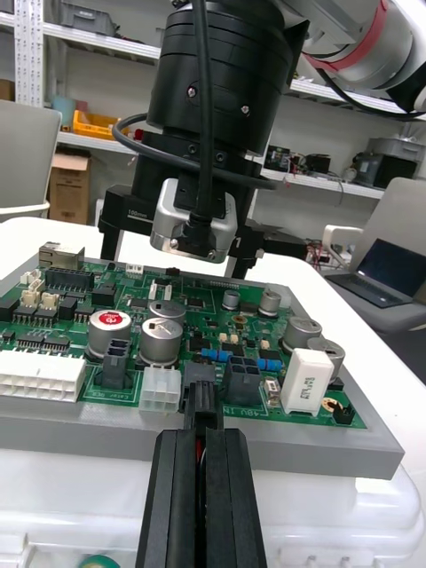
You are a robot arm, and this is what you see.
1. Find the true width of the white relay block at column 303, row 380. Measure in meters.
0.016
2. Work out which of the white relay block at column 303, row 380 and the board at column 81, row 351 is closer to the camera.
white relay block
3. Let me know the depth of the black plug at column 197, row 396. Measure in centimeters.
12.1
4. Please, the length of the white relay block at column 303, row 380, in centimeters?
2.5
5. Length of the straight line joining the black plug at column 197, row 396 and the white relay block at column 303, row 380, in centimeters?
3.9
